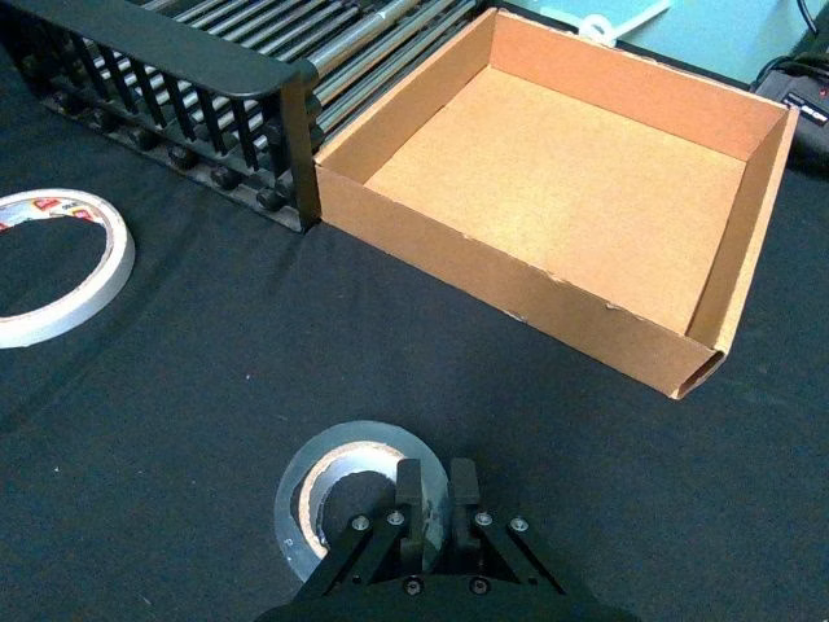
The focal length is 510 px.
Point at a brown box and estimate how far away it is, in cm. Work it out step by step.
Location: (505, 277)
Endpoints: (353, 122), (756, 261)
Apparent span = sqrt((756 - 353)^2 + (261 - 122)^2) = 426 px
Physical span: about 20.2 cm
Depth = focal length * physical span / apparent span = 510 * 20.2 / 426 = 24.2 cm
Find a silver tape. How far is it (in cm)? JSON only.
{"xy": [317, 459], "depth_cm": 18.1}
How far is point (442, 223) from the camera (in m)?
0.226
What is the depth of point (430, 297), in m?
0.248
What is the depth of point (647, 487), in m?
0.198
